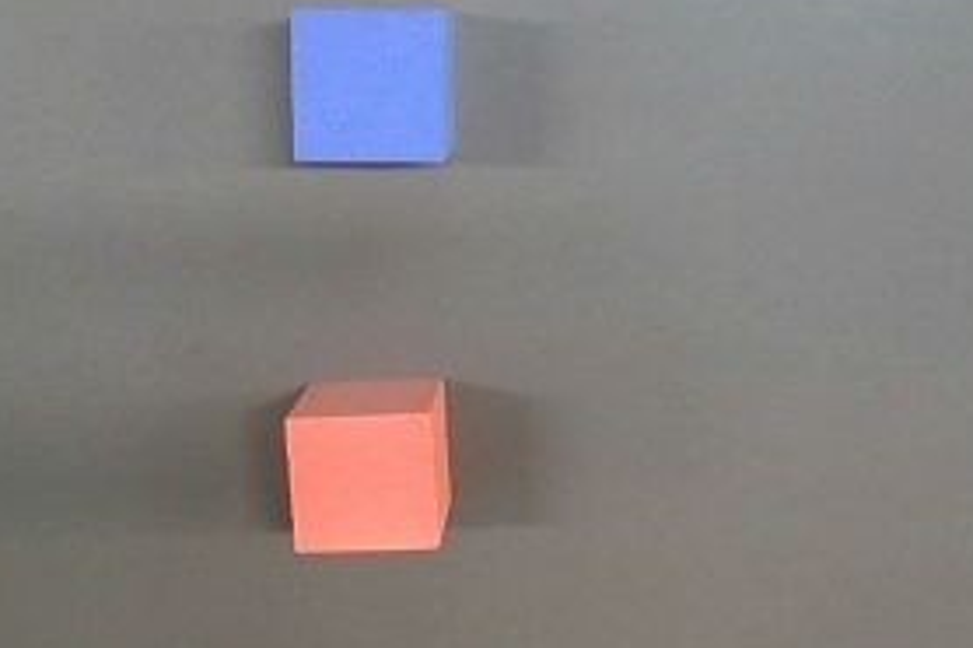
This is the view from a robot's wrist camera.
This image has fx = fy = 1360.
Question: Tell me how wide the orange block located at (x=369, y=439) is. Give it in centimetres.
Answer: around 7cm

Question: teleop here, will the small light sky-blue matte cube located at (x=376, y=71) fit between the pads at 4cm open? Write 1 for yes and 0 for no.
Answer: 0

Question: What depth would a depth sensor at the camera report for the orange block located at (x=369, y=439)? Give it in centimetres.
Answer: around 57cm

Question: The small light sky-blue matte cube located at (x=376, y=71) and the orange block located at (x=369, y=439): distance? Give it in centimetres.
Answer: around 15cm

